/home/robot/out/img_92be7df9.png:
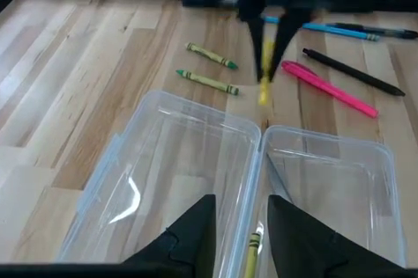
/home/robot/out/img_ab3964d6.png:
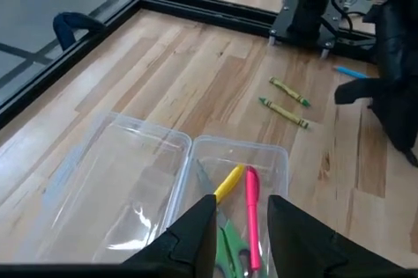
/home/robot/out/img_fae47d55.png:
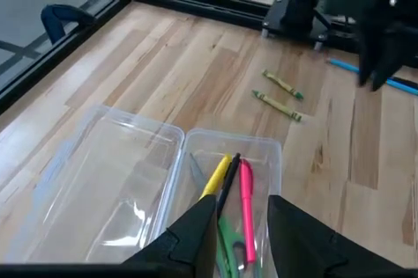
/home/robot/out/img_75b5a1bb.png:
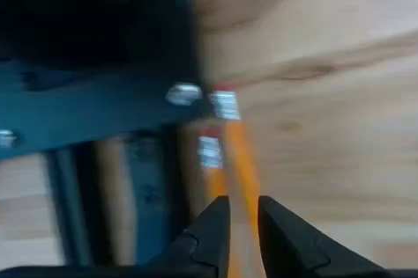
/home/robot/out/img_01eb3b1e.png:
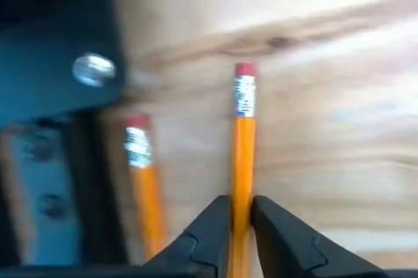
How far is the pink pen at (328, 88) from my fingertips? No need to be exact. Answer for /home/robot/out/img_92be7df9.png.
Estimated at 33 cm.

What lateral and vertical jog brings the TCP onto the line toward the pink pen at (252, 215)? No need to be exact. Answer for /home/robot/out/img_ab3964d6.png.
That's 3 cm right and 13 cm down.

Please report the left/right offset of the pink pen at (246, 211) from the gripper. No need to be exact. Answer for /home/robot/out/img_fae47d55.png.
For the pink pen at (246, 211): 2 cm right.

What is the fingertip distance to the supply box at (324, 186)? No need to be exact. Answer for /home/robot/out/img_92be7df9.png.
23 cm, roughly.

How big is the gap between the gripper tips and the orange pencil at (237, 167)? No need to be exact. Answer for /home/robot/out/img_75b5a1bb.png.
About 5 cm straight-line.

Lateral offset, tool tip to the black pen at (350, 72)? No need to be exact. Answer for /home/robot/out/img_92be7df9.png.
Roughly 18 cm right for the black pen at (350, 72).

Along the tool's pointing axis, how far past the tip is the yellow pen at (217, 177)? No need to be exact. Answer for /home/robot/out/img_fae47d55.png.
Close to 26 cm.

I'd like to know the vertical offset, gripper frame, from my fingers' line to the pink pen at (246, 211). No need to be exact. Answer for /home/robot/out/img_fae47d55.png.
Should be 12 cm down.

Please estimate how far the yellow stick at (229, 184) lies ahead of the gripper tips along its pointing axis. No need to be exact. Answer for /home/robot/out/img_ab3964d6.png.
Looks like 25 cm.

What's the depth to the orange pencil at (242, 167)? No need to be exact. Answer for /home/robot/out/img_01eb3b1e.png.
Roughly 11 cm.

